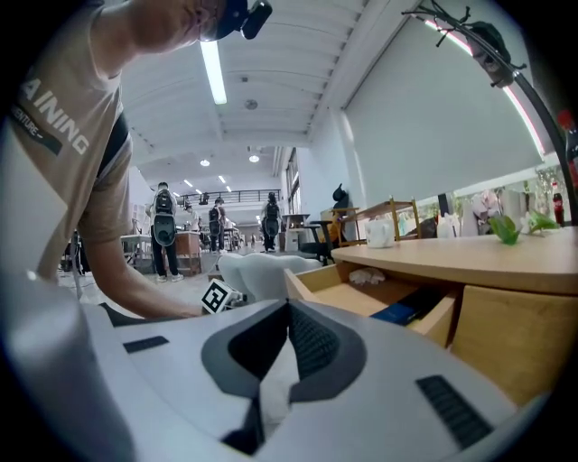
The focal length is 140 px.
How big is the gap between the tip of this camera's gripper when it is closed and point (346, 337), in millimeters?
59

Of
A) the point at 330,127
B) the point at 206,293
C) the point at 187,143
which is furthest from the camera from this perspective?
the point at 187,143

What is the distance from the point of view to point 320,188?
2615mm

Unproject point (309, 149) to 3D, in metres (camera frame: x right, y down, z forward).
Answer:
(0.433, -2.000, 2.967)

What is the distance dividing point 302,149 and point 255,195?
3.184 meters

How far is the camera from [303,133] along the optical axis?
2797mm

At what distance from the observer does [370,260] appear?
24.2cm

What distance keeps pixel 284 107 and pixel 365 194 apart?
2204 mm

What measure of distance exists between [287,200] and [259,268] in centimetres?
531.1

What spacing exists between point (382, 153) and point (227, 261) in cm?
191.8

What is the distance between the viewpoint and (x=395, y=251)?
11.26 inches

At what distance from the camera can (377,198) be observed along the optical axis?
4.769ft

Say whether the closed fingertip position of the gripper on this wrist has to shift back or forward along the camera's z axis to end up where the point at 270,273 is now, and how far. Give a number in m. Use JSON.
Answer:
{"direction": "forward", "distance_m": 0.766}

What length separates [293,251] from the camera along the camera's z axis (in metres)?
2.881

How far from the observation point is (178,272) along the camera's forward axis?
1904 mm

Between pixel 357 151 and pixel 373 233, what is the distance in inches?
74.04

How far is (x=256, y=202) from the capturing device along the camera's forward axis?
5814mm

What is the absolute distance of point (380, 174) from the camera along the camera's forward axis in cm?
134.5

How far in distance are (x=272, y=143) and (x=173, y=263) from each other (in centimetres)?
307.3

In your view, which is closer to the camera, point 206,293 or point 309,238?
point 206,293

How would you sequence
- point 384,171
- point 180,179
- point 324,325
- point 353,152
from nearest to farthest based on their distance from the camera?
point 324,325
point 384,171
point 353,152
point 180,179

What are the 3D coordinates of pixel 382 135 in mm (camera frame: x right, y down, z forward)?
(1046, -1108, 1191)

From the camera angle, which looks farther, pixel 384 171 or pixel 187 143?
pixel 187 143

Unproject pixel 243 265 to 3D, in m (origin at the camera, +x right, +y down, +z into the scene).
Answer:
(-0.327, 0.230, 0.881)

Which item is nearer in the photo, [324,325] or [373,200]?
[324,325]

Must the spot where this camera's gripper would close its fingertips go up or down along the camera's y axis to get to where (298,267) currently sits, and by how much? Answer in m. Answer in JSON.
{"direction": "down", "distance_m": 0.193}

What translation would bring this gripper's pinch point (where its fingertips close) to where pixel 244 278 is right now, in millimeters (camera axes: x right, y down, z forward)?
(-319, 269, 779)
